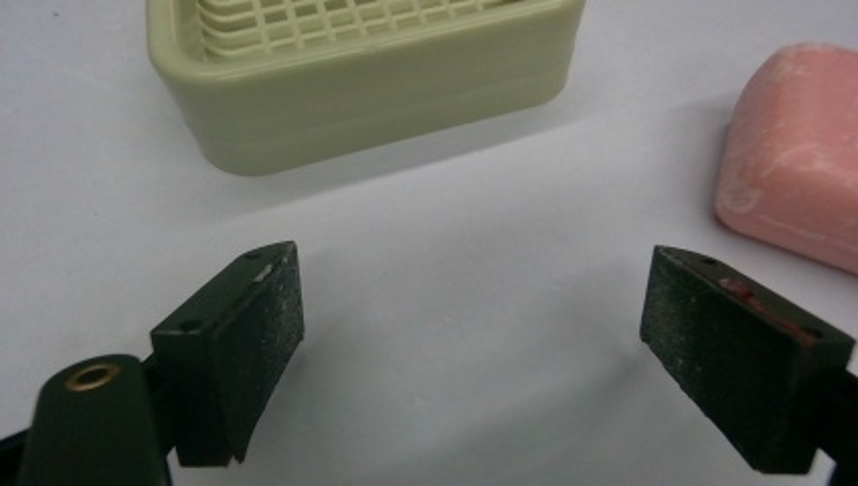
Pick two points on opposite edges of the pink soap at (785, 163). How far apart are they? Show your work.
True size ≈ 5.4 cm
Edge pixels: (785, 47), (785, 248)
Size in the image = 248 - 47 = 201 px
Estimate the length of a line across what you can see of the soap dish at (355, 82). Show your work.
True size ≈ 11.3 cm
Edge pixels: (168, 88), (561, 88)
Size in the image = 561 - 168 = 393 px
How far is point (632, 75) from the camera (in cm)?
15.1
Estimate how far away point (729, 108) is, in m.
0.144
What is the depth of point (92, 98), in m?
0.145
